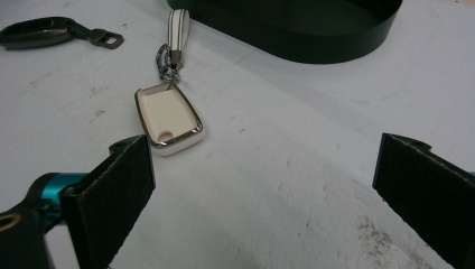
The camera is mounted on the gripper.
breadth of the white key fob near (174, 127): 0.039 m
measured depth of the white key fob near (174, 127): 0.180 m
